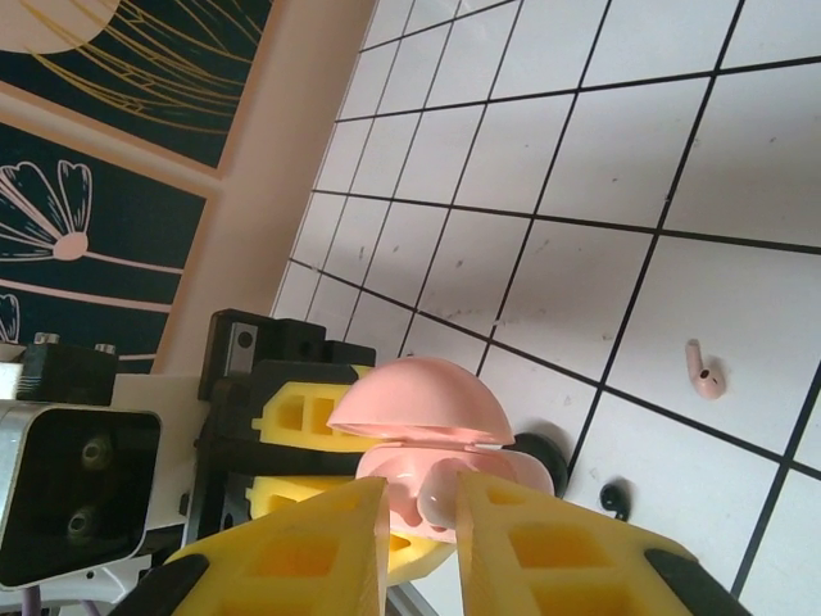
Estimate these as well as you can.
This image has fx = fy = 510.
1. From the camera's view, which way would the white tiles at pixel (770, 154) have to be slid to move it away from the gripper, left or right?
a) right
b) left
a) right
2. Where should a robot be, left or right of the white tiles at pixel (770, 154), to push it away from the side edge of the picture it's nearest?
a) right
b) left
a) right
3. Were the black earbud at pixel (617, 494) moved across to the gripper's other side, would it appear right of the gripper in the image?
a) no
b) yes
a) no
